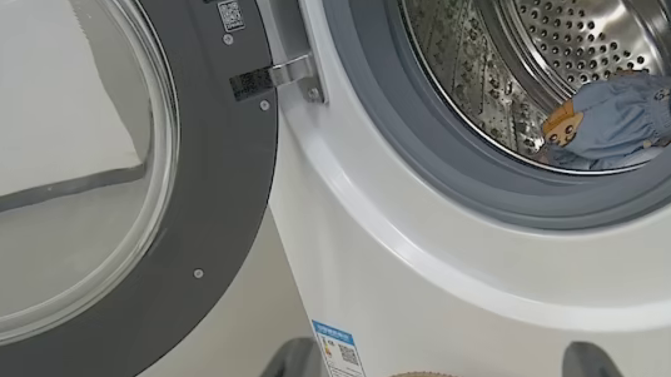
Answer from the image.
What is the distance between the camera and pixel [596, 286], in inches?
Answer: It's roughly 17.0 inches from the lens.
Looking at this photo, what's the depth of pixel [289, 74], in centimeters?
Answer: The camera is 52.9 centimeters from pixel [289, 74].
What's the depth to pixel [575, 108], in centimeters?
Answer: Approximately 56.7 centimeters.
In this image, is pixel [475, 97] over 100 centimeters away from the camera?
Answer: no
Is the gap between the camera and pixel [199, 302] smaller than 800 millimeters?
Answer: yes
